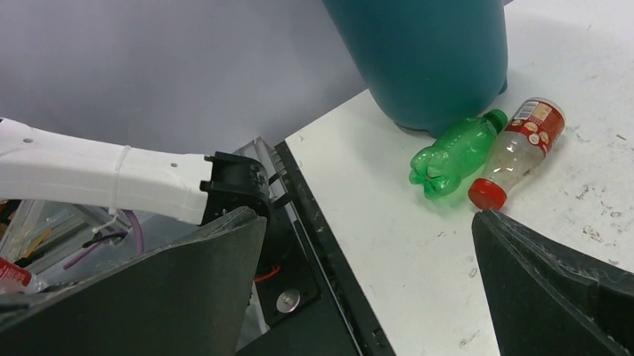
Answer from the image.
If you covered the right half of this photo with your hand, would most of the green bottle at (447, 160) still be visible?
no
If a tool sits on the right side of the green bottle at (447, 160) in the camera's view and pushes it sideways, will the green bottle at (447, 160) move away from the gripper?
no
